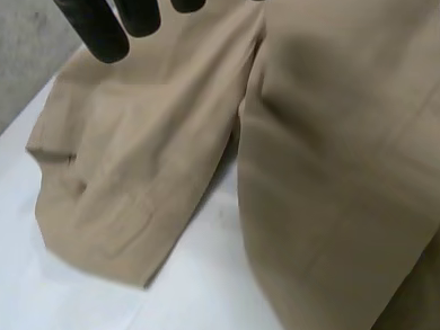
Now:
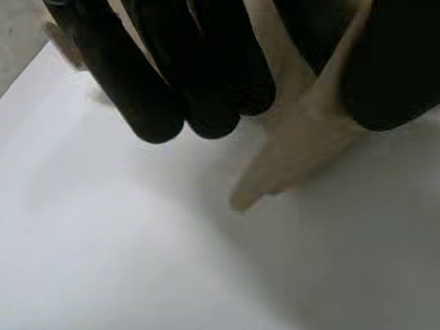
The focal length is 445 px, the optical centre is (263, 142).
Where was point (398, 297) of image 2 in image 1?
out of view
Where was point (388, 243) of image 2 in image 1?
out of view
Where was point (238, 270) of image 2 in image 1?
out of view
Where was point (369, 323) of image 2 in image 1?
out of view
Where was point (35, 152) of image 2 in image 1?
out of view
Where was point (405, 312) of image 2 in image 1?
out of view
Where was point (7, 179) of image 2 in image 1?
out of view
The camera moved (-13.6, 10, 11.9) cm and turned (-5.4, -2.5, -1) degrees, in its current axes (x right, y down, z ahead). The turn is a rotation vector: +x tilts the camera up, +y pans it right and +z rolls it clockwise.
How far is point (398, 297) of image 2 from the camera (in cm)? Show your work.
Match in image 1: out of view, so can't triangulate
Depth by eye ≈ 10.4 cm
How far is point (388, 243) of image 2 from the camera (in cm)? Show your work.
Match in image 1: out of view, so can't triangulate
Depth by eye ≈ 11.3 cm
